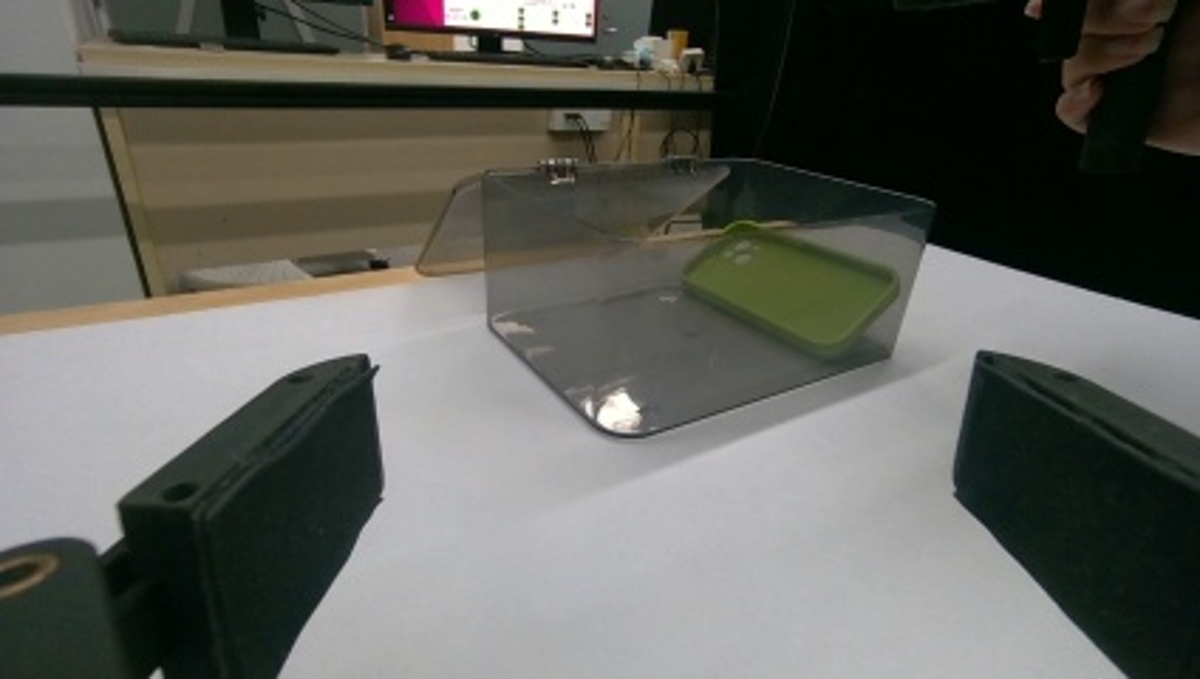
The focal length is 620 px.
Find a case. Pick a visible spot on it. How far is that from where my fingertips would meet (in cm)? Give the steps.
Where the fingertips would meet: pixel (653, 380), depth: about 11.4 cm
Case: pixel (793, 284), depth: about 30.9 cm
Forward = object depth - fingertip depth = 30.9 - 11.4 = 19.5 cm
Right of the fingertips: about 8.7 cm
Down from the fingertips: about -3.5 cm
Distance = sqrt(forward^2 + right^2 + down^2) = sqrt(19.5^2 + 8.7^2 + (-3.5)^2) = 21.6 cm
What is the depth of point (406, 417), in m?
0.302
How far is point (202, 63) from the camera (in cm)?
112.5
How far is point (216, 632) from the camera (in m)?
0.060
